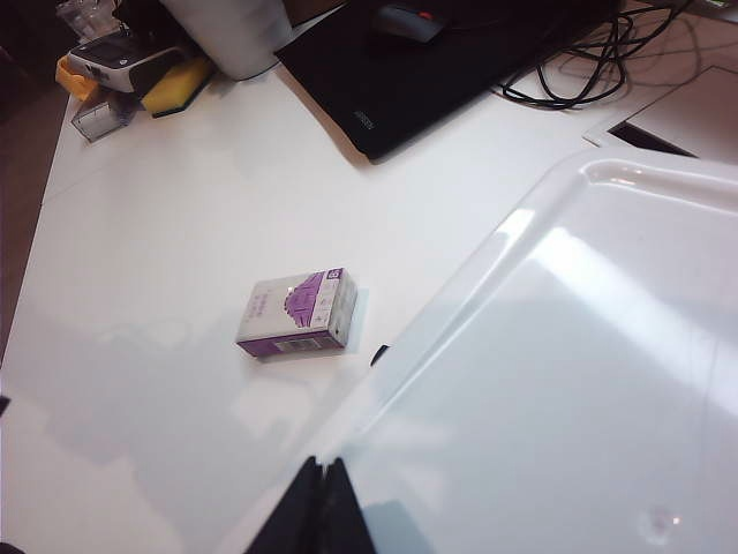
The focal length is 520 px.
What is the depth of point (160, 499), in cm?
33.3
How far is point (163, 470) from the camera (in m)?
0.348
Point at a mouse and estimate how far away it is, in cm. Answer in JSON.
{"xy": [398, 20], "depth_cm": 55.4}
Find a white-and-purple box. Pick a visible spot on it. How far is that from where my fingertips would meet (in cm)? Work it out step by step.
Where the fingertips would meet: pixel (326, 479), depth ≈ 9.6 cm
White-and-purple box: pixel (301, 312), depth ≈ 35.1 cm
Ahead = object depth - fingertip depth = 35.1 - 9.6 = 25.5 cm
Right of the fingertips ≈ -4.1 cm
Down from the fingertips ≈ -1.2 cm
Total distance = √(ahead² + right² + down²) = √(25.5² + (-4.1)² + (-1.2)²) = 25.9 cm
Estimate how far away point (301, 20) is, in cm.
80.4
